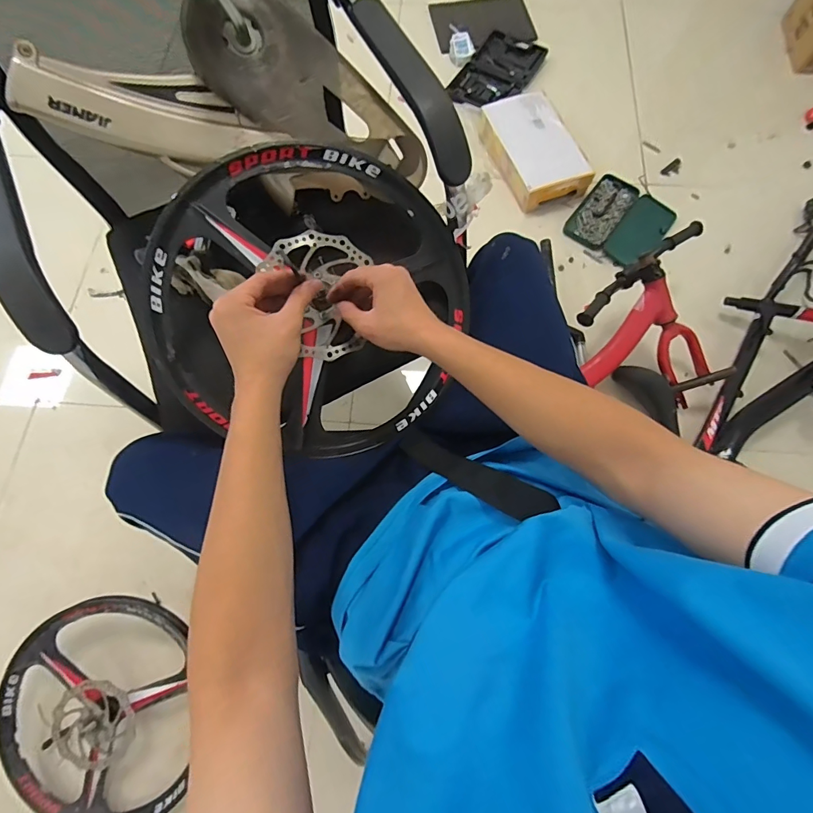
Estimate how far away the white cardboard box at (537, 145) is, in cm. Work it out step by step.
Endpoints: (502, 99), (563, 197)
Physical size ≈ 34.1 cm
Apparent size = √((563 - 502)² + (197 - 99)²) = 115 px
Focal length ≈ 430 px
Depth = focal length × physical size / apparent size = 430 × 34.1 / 115 = 127.5 cm
